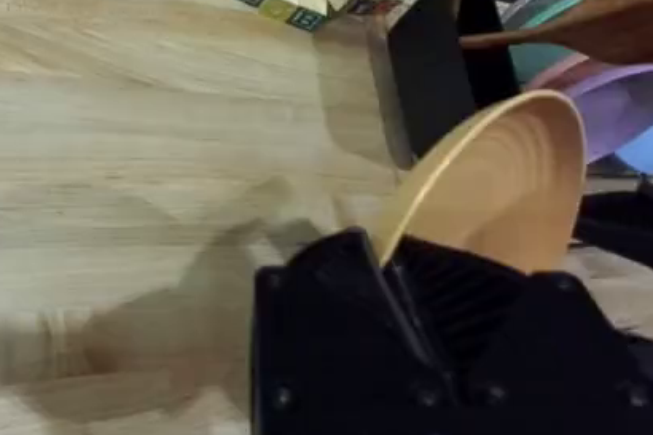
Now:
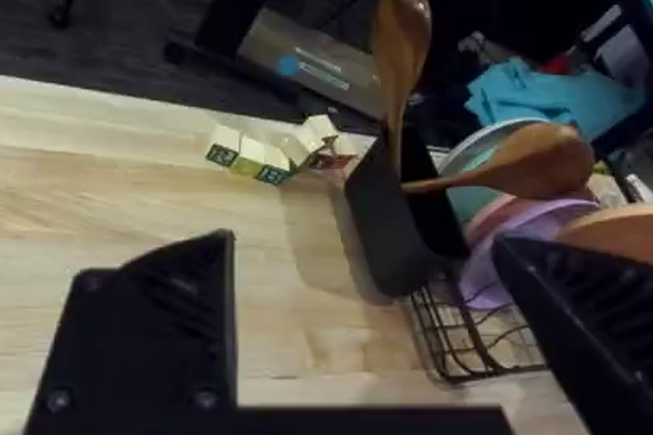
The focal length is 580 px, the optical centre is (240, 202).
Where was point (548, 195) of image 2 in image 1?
[631, 58]
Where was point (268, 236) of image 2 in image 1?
[297, 90]
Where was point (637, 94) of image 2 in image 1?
out of view
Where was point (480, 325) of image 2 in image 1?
hidden
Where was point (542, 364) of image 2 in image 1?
[574, 240]
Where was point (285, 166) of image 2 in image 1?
[322, 9]
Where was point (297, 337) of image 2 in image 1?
[322, 202]
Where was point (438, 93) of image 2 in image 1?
out of view
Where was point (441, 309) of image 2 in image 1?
hidden
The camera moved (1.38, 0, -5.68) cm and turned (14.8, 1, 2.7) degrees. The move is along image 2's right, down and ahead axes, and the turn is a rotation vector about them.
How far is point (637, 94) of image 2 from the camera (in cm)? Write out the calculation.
Same point in image 1: out of view, so can't triangulate
Estimated depth ≈ 196.0 cm
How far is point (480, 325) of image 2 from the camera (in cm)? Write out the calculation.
Same point in image 1: hidden, so can't triangulate
Estimated depth ≈ 68.0 cm
